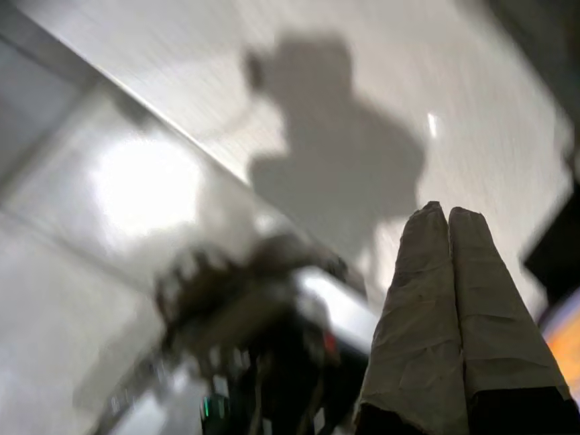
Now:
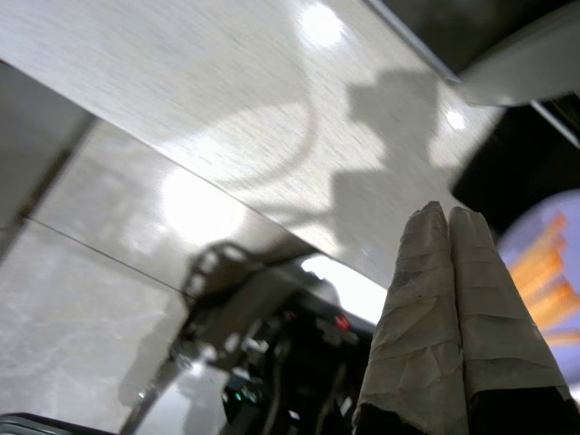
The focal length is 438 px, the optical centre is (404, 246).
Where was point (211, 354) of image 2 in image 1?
[194, 367]
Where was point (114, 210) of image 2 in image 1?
[92, 204]
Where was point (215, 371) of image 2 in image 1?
[191, 382]
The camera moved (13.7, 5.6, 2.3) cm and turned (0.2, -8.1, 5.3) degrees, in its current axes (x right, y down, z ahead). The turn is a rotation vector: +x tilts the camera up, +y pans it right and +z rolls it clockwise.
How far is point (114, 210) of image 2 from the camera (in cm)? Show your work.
Same point in image 1: (92, 204)
Lens distortion: small
With the camera's turn undone = (92, 204) rotated by (-0.2, 8.1, -5.3) degrees = (175, 233)
Parallax in x = 175 − 114 = 61 px
Pixels from centre = 175 − 404 = -229 px
Depth = (focal length × move right − pixels from centre × move ahead) ÷ parallax = (438 × 13.7 − (-229) × 2.3) ÷ 61 = (6000.6 − (-526.7)) ÷ 61 = 6527.3 ÷ 61 = 107.0 cm
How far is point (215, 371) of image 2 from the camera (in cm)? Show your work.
Same point in image 1: (191, 382)
Lens distortion: small
With the camera's turn undone = (191, 382) rotated by (-0.2, 8.1, -5.3) degrees = (275, 392)
Parallax in x = 275 − 215 = 60 px
Pixels from centre = 275 − 404 = -129 px
Depth = (focal length × move right − pixels from centre × move ahead) ÷ parallax = (438 × 13.7 − (-129) × 2.3) ÷ 60 = (6000.6 − (-296.7)) ÷ 60 = 6297.3 ÷ 60 = 105.0 cm
